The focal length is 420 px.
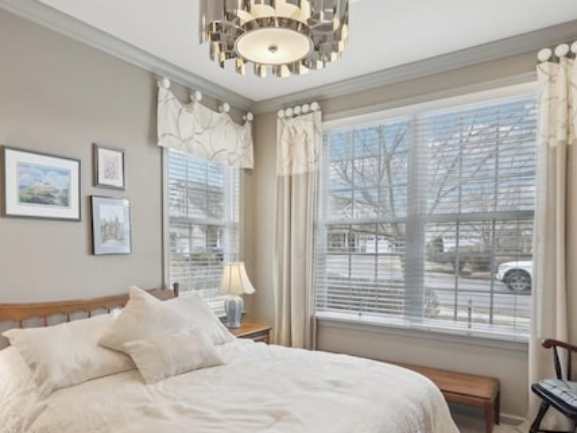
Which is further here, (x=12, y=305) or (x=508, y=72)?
(x=508, y=72)

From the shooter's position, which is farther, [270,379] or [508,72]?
[508,72]

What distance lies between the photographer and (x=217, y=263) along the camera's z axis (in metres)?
4.11

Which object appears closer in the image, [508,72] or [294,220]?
[508,72]

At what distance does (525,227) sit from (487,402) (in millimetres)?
1331

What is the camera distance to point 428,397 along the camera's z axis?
214 cm

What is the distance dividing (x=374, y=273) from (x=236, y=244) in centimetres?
141

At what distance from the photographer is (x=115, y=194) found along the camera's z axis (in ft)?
10.3

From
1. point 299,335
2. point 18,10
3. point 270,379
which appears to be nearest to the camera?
point 270,379

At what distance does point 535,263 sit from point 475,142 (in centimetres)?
106

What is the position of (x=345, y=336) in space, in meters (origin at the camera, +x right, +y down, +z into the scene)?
(0.54, 1.15, 3.96)

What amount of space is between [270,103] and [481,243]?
2439 mm

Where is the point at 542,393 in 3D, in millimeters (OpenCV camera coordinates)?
(1593, 1117, 2674)

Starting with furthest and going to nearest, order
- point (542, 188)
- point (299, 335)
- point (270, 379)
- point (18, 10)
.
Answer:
point (299, 335) → point (542, 188) → point (18, 10) → point (270, 379)

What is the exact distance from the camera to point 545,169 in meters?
3.10

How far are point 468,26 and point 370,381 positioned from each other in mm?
2491

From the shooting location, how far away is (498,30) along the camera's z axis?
3138mm

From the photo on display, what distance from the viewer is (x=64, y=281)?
2746 millimetres

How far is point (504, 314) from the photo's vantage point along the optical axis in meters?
3.32

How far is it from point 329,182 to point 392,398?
100 inches

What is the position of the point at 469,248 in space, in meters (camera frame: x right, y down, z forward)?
(1.46, 0.27, 3.48)

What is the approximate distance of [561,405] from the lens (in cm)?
248

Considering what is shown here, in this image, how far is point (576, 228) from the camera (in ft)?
9.60
